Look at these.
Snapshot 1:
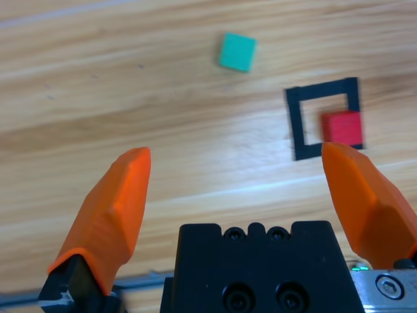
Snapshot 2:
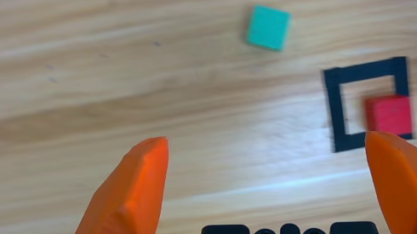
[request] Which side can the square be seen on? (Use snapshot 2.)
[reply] right
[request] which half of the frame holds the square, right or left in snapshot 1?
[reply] right
